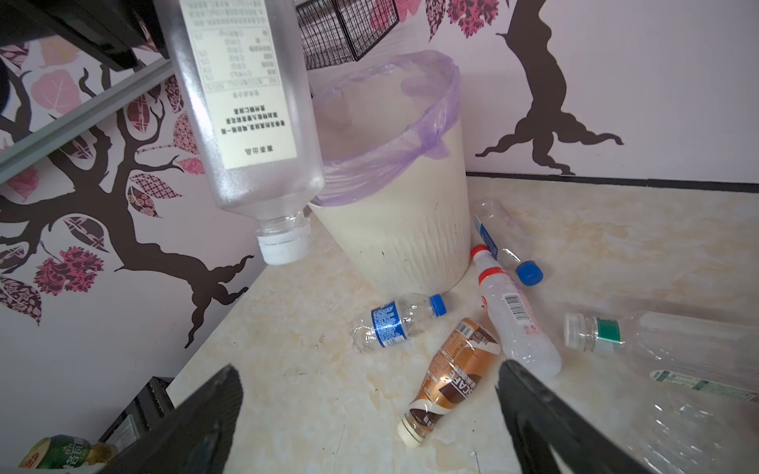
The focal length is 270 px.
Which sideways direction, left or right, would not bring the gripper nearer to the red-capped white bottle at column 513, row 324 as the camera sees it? Left.
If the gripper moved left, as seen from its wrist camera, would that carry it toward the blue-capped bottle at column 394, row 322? No.
